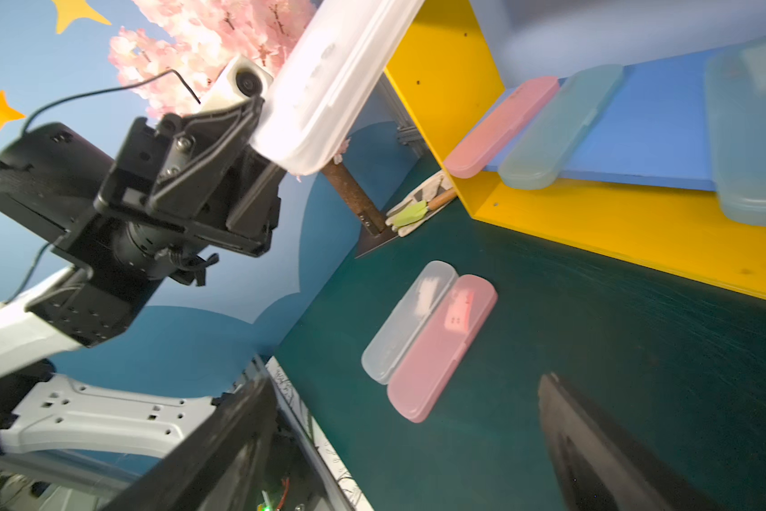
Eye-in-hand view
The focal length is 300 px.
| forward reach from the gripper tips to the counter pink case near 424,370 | 24.1 centimeters |
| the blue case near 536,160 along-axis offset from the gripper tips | 30.2 centimeters |
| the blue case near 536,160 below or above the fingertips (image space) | above |
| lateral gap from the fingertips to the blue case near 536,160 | 15.8 centimeters right |
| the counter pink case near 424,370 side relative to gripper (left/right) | right |
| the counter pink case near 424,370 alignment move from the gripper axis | 2.9 centimeters right, 28.4 centimeters down |
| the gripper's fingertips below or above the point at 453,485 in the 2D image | above |
